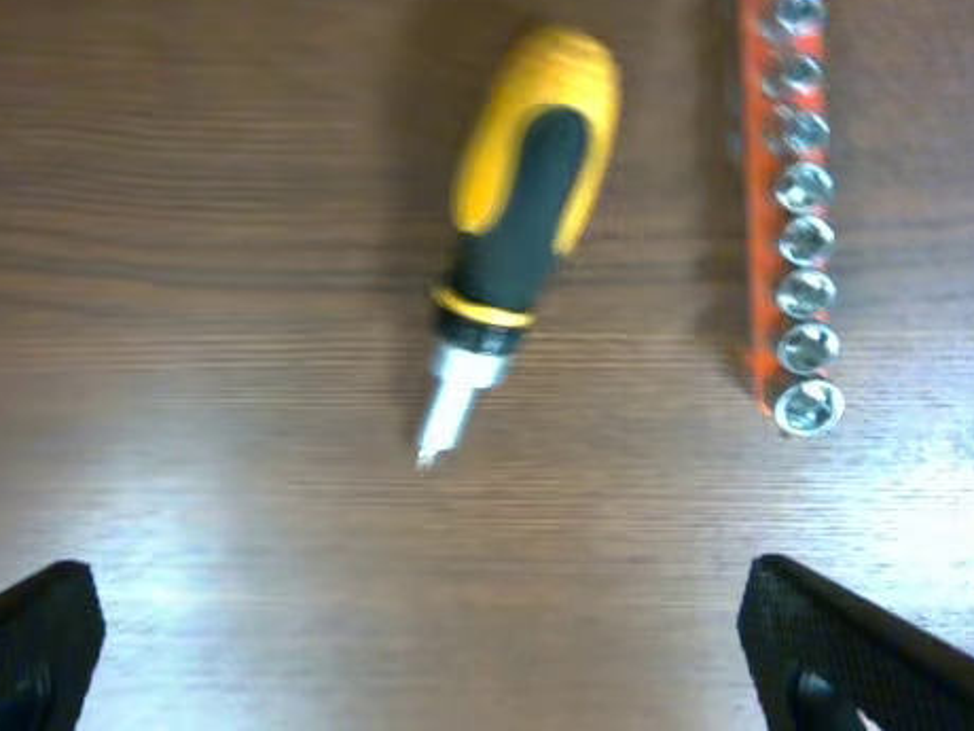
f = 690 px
Query: How far does the arm still need to advance before the fingertips are even with the yellow-and-black screwdriver at (521, 191)?
Result: 8.2 cm
Query: How far off are the gripper fingertips from the orange socket rail at (786, 183)?
Result: 12.9 cm
Query: Left/right offset of the yellow-and-black screwdriver at (521, 191) with respect to the end effector?
Result: 2.2 cm right
Query: What is the up/down distance the TCP must travel in the tool frame to align with the yellow-and-black screwdriver at (521, 191)?
Result: 3.7 cm up
